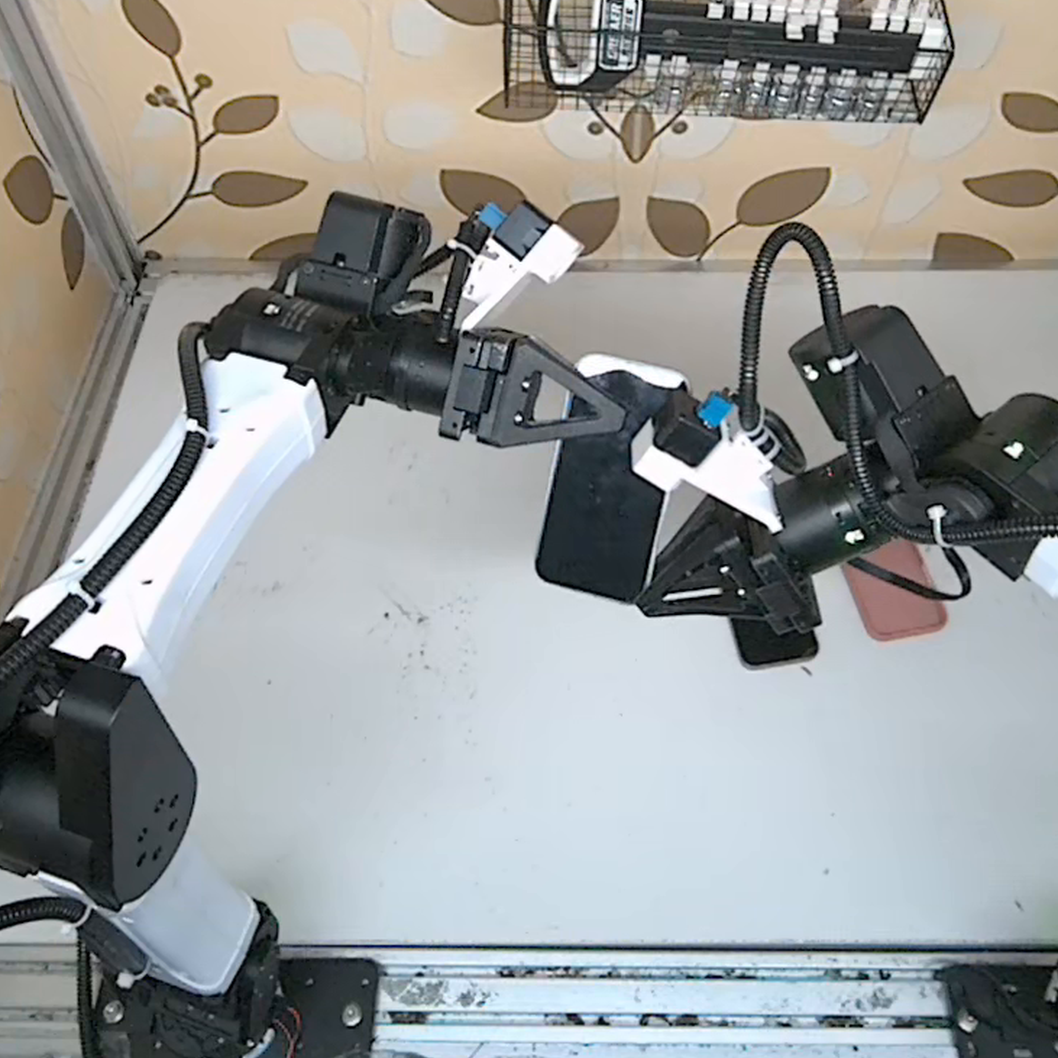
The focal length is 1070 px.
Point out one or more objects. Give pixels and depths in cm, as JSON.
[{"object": "aluminium front rail", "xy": [814, 1042], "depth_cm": 74.8}]
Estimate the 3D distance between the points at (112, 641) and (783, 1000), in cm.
57.4
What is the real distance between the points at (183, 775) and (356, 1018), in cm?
36.1
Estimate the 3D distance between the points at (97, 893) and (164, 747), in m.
0.066
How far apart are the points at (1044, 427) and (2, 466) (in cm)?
90.9
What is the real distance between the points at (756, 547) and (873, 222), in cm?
71.9
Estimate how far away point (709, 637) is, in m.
0.940
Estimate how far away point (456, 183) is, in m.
1.177
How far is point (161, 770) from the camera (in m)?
0.469
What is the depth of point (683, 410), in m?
0.588
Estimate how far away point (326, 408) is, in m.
0.574
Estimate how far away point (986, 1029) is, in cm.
74.4
